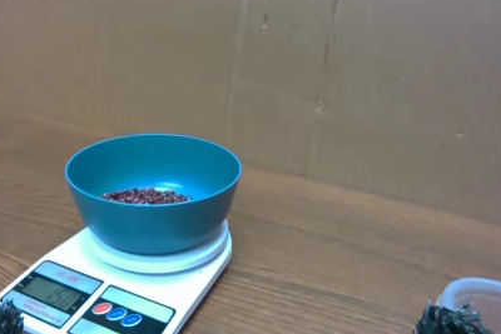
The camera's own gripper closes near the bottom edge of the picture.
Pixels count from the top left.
What's the distance to the bowl at [183, 164] from the camera position?
Answer: 47.1 centimeters
Given the gripper's current pointing direction, how far ahead of the fingertips is the scale at [105, 299]?
Answer: 19.3 centimeters
how much left or right till im lined up with the scale at [105, 299]
Answer: 9.8 centimeters to the left
Does the extended centerline of the gripper come within 5 centimeters of the bowl at [183, 164]?
Answer: nope
